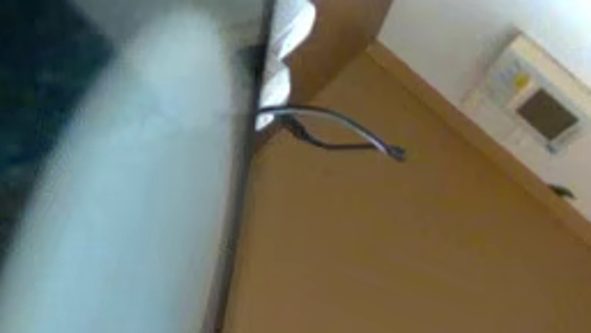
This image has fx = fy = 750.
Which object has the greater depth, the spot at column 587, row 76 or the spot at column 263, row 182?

The spot at column 263, row 182

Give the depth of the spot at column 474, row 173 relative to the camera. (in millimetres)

About 987 mm

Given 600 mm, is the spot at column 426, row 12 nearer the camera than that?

No

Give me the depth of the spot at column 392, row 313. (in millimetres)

About 909 mm

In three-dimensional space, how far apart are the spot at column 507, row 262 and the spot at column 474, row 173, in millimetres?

About 120 mm

